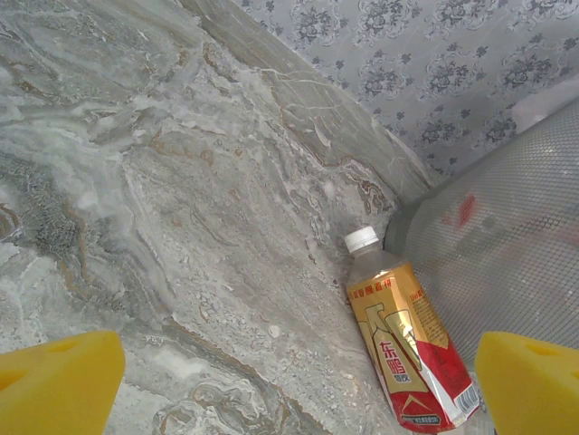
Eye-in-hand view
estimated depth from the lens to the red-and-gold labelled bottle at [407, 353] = 30.0 cm
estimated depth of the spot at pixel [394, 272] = 31.4 cm
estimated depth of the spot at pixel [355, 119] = 47.9 cm
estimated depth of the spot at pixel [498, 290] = 29.2 cm
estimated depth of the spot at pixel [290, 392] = 28.6 cm
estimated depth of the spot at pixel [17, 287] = 21.7 cm
